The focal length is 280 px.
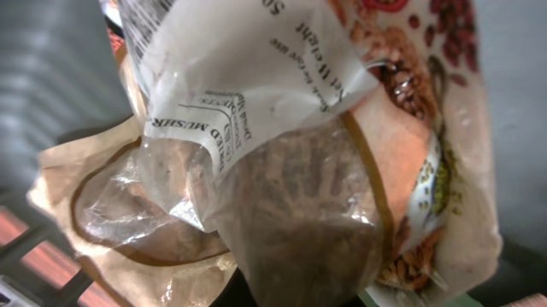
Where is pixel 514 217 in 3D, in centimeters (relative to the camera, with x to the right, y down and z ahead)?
(10.2, 2.7, 11.7)

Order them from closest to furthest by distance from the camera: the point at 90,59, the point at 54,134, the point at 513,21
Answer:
the point at 513,21
the point at 90,59
the point at 54,134

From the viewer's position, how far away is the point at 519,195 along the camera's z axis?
113mm

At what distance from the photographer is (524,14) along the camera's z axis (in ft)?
0.30

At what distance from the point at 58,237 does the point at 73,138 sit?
0.198 ft

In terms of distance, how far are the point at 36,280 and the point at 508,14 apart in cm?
23.2

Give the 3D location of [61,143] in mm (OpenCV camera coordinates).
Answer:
(-111, -6, 144)

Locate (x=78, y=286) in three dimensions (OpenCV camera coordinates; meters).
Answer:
(-0.107, 0.072, 0.150)

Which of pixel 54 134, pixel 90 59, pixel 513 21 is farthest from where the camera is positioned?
pixel 54 134

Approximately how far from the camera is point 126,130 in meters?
0.14

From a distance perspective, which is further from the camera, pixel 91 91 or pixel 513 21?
pixel 91 91

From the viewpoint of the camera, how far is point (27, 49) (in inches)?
4.75

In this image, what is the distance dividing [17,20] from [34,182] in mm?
86

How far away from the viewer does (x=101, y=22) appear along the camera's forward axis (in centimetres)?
11.3

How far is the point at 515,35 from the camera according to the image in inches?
3.65

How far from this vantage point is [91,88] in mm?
127

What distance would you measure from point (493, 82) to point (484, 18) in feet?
0.07

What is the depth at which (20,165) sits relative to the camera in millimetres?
149

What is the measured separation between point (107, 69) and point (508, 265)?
0.20 meters

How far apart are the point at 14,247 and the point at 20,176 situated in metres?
0.04

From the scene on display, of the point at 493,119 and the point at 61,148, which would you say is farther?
the point at 61,148

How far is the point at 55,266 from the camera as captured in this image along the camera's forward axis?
148mm

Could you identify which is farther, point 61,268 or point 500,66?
point 61,268
